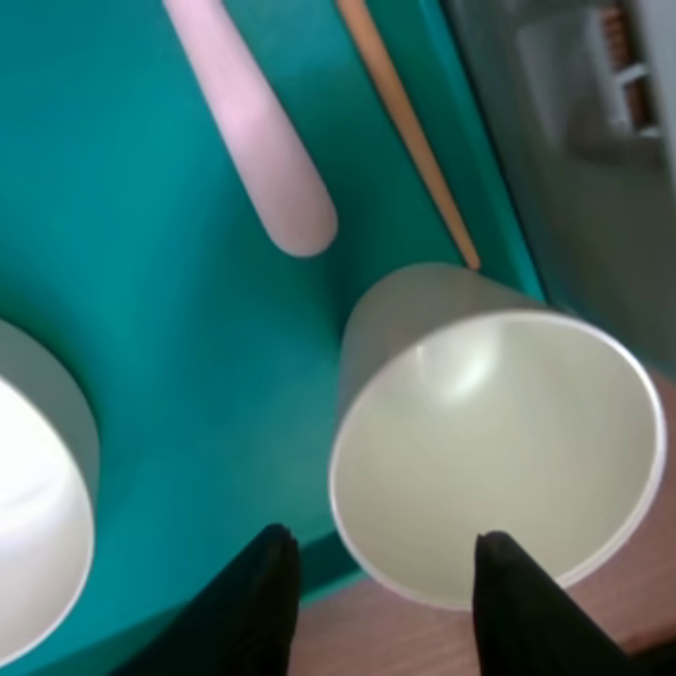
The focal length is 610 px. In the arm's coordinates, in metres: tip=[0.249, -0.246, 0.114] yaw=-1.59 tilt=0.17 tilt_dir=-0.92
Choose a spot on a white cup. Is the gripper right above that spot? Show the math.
White cup: at (502, 430)
Spot straight below the gripper: (359, 433)
Error right in the image ≈ 0.048 m
Error up in the image ≈ -0.026 m
Image right, in the arm's axes = (cos(yaw), sin(yaw)) = (cos(-1.59), sin(-1.59)) = (-0.019, -1.000)
Image up, in the arm's axes = (-sin(yaw), cos(yaw)) = (1.000, -0.019)
Move = error right · image right + error up · image up = 0.048 · (-0.019, -1.000) + (-0.026) · (1.000, -0.019) = (-0.027, -0.048) m
New position = tip + move = (0.249, -0.246) + (-0.027, -0.048) = (0.222, -0.294) m
Length of the move = √((-0.027)² + (-0.048)²) = 0.055 m
Lined up (within 0.02 m)? 0.055 ≥ 0.02, so no
